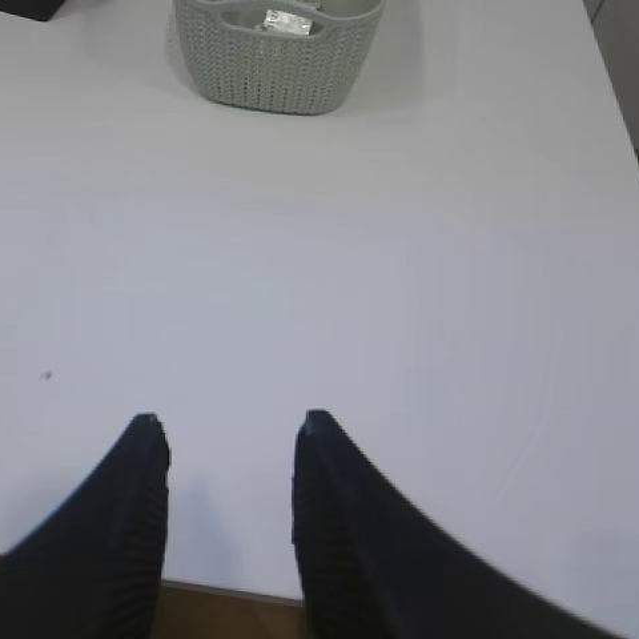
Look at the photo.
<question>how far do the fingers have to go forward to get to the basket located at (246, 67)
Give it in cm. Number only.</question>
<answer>40.0</answer>
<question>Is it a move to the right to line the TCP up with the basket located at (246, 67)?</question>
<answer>Yes.</answer>
